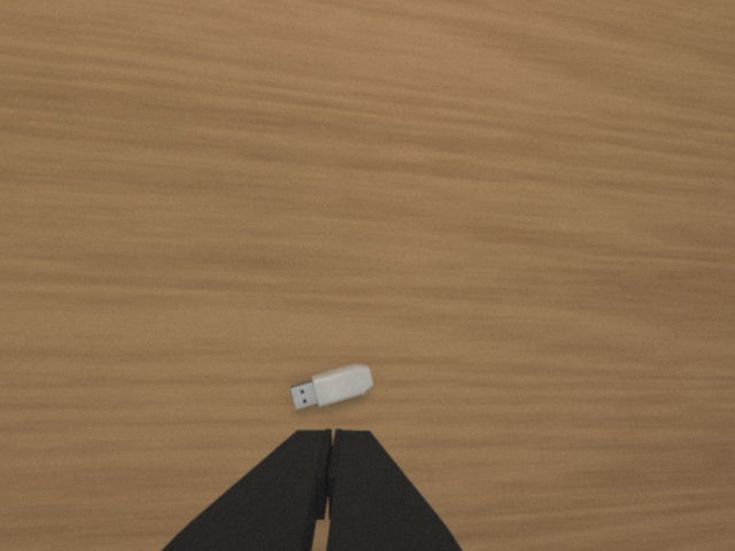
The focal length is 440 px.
Is point (72, 12) in excess of 9 cm from the lens? (Y/N)

Y

distance from camera to point (628, 56)? Roughly is fine. Reply in plain English.

Point (628, 56) has a depth from the camera of 26 cm.

How far from the camera would you say the plug at (332, 386) is? Roughly is fine. Reply in plain English.

The plug at (332, 386) sits 23 cm from the camera.

I'm wondering how far the plug at (332, 386) is from point (424, 330). Roughly is fine. Reply in plain English.

The distance separating point (424, 330) and the plug at (332, 386) is roughly 6 cm.

How much is the distance from point (628, 56) to point (72, 12)? Roughly is fine. Reply in plain English.

In the real scene, point (628, 56) and point (72, 12) are separated by 30 cm, point to point.

distance from camera to point (159, 91)? Roughly is fine. Reply in plain English.

Along the camera's viewing axis, point (159, 91) is 21 cm out.

